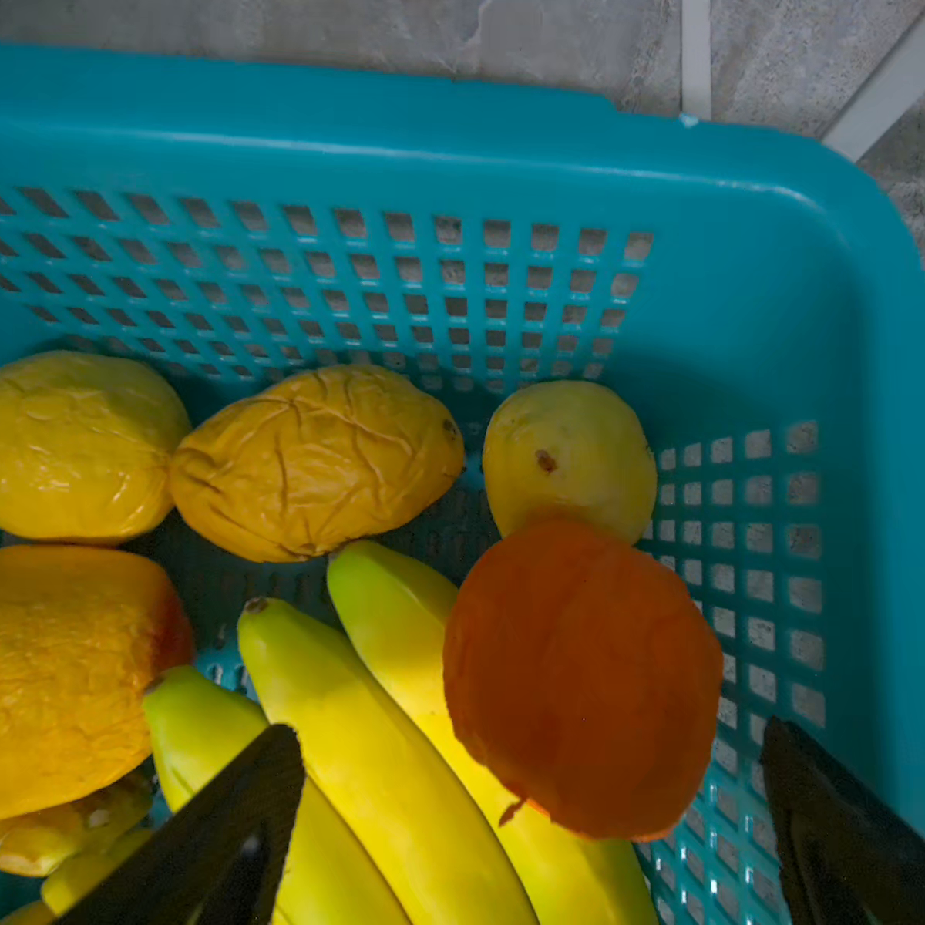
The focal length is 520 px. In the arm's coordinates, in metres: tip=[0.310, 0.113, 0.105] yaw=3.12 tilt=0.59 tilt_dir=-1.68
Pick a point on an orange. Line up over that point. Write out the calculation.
Orange: at (584, 681)
Going straight down, the gripper lands at: (518, 740)
Error right in the image ~ 0.013 m
Error up in the image ~ 0.010 m
Image right, in the arm's axes = (cos(yaw), sin(yaw)) = (cos(3.12), sin(3.12)) = (-1.000, 0.022)
Image up, in the arm's axes = (-sin(yaw), cos(yaw)) = (-0.022, -1.000)
Move = error right * image right + error up * image up = 0.013 * (-1.000, 0.022) + 0.010 * (-0.022, -1.000) = (-0.013, -0.010) m
Target = tip + move = (0.310, 0.113) + (-0.013, -0.010) = (0.297, 0.103) m
Distance to move = sqrt((-0.013)**2 + (-0.010)**2) = 0.016 m
Already lined up (within 0.02 m)? 0.016 < 0.02, so yes
